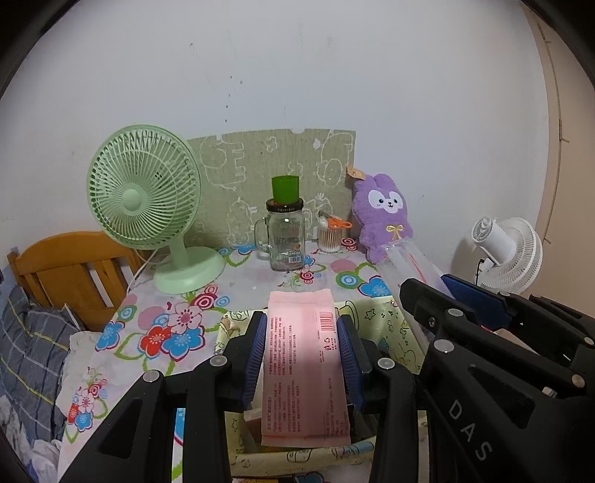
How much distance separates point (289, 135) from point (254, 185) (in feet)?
0.480

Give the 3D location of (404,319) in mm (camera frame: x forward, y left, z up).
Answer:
(218, -109, -63)

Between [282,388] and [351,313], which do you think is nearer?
[282,388]

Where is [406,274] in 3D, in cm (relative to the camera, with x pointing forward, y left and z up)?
(13.3, -6.7, -0.9)

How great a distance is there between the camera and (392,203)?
0.483 m

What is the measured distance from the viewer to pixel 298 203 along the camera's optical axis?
1.376ft

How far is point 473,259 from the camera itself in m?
0.750

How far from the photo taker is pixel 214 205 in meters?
0.526

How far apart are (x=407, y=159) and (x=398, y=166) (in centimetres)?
3.6

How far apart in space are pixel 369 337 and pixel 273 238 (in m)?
0.264

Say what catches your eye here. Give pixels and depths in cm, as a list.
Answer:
- storage box [394,330]: 23.3 cm
- pink packet [303,371]: 10.0 cm

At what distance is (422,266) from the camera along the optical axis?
133 millimetres

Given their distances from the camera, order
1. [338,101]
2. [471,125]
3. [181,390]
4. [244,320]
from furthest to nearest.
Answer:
[471,125], [338,101], [244,320], [181,390]

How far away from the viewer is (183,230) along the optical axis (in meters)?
0.355

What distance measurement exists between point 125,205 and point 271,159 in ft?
1.108

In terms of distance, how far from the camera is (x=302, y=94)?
0.423 metres

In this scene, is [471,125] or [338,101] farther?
[471,125]

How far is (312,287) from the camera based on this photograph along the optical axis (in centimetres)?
42.7
